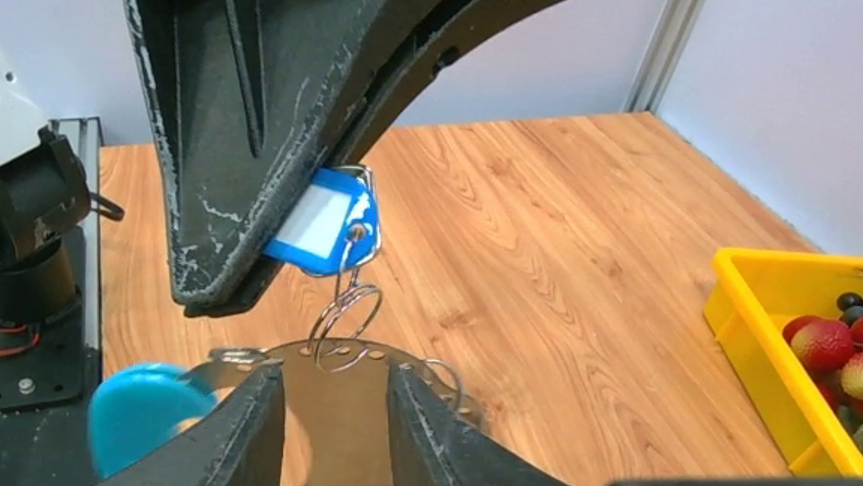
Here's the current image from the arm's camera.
<question>Determine whether the blue tag is narrower than 3.6 centimetres.</question>
<answer>yes</answer>
